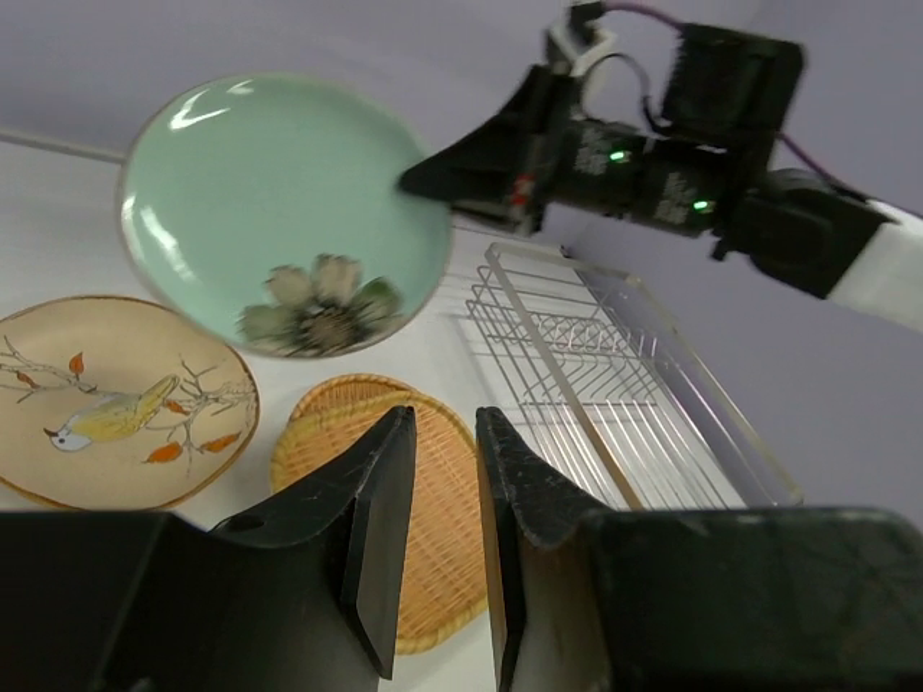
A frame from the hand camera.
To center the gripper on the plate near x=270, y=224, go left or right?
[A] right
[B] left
[B]
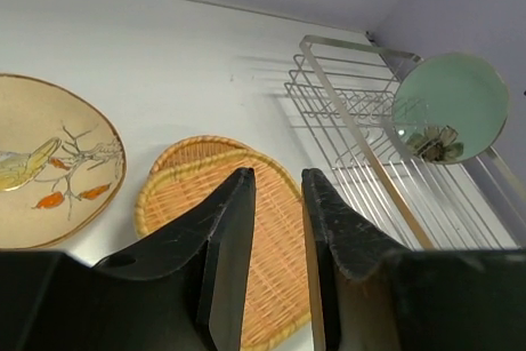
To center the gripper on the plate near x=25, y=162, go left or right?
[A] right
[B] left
[B]
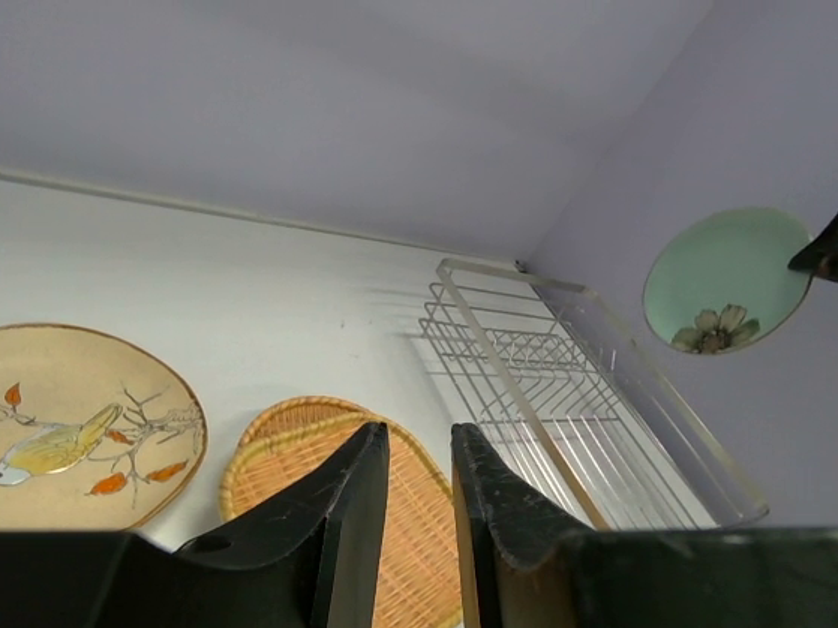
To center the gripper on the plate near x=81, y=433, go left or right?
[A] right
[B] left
[B]
